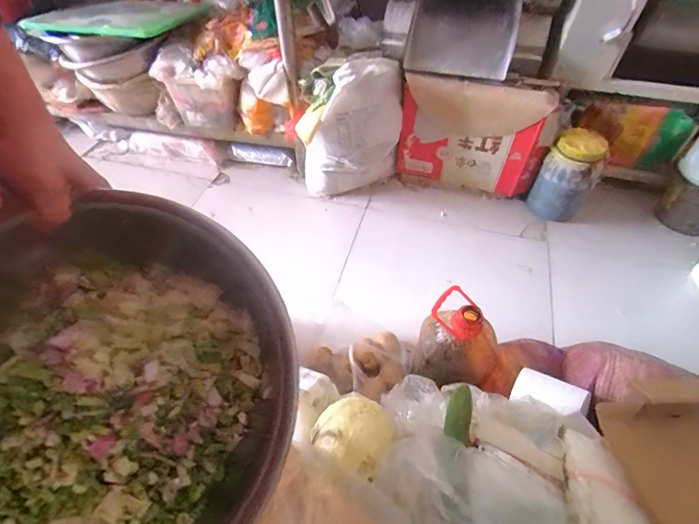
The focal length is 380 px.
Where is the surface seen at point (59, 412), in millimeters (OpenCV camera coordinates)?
(-251, 130, 328)

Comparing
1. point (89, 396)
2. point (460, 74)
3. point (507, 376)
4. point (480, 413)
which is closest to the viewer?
point (89, 396)

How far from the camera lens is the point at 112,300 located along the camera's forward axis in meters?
0.386

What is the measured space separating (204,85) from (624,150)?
144.4cm

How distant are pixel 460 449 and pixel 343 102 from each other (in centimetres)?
96.9

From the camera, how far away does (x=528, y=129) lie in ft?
3.792

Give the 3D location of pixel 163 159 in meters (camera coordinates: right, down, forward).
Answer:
(-0.795, -0.441, 1.625)

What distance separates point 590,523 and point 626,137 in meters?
1.305

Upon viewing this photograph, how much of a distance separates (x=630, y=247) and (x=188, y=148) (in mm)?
1670

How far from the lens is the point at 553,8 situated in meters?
1.118

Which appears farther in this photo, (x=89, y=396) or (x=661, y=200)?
(x=661, y=200)

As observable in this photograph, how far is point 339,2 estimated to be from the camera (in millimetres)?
1428

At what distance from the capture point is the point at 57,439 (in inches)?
13.22

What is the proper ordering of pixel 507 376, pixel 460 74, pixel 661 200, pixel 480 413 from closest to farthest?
pixel 480 413 < pixel 507 376 < pixel 460 74 < pixel 661 200

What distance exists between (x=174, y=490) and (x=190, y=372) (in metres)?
0.106

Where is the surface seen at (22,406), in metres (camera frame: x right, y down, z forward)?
(-0.286, 0.126, 0.332)

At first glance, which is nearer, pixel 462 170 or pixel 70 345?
pixel 70 345

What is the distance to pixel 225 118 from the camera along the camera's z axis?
4.565ft

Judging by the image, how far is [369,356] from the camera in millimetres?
896

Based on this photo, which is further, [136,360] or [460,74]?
[460,74]

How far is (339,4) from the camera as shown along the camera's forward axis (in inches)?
56.02

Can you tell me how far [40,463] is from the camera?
0.337 m

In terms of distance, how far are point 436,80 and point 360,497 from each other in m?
1.178
